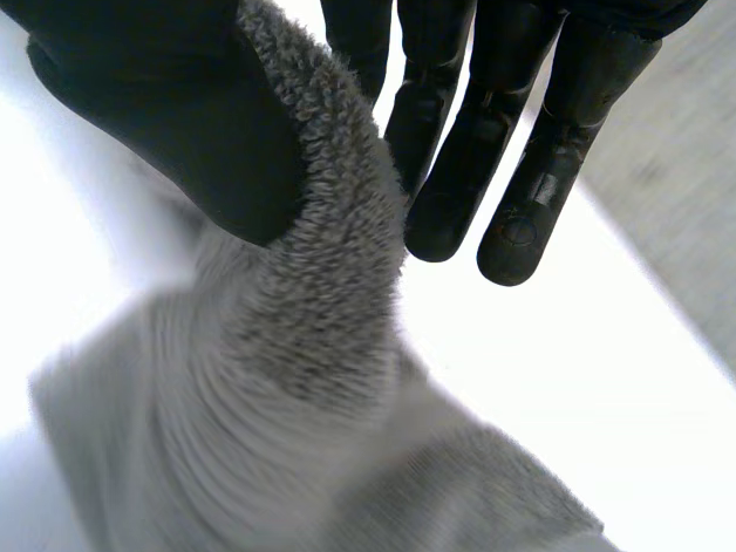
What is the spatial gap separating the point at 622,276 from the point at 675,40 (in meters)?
0.273

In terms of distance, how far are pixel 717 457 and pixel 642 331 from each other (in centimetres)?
14.4

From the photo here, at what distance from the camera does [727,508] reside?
0.448m

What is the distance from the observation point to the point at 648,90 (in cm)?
54.5

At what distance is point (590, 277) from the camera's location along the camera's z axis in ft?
1.723

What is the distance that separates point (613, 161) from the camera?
58.7 cm

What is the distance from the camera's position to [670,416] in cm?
47.3

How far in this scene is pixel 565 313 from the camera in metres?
0.457

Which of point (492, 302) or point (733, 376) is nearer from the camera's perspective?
point (492, 302)

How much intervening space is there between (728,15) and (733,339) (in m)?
0.361

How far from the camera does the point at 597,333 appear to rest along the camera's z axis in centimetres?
47.1

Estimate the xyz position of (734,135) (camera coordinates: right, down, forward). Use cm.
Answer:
(40.3, -15.5, 50.3)

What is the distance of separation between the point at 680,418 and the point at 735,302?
0.168m

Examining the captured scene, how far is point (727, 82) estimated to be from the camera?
0.497 metres

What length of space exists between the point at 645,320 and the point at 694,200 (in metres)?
0.153

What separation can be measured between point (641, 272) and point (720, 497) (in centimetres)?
26.6

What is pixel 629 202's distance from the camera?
1.923 feet

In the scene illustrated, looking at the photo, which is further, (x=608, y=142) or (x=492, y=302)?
(x=608, y=142)

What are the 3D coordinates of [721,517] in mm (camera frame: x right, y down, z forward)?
(334, 228, 437)

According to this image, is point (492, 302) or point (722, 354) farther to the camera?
point (722, 354)

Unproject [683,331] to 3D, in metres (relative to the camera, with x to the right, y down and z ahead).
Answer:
(0.400, 0.070, 0.582)
